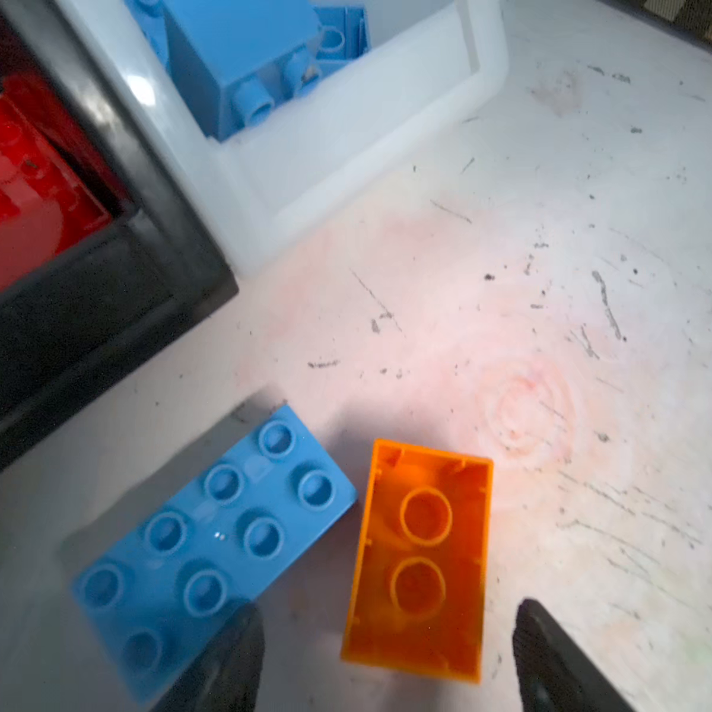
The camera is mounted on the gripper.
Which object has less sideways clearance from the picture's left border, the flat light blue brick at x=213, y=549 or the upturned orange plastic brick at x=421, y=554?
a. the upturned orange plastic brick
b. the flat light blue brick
b.

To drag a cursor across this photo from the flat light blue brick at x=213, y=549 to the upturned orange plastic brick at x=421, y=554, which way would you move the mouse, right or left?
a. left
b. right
b.

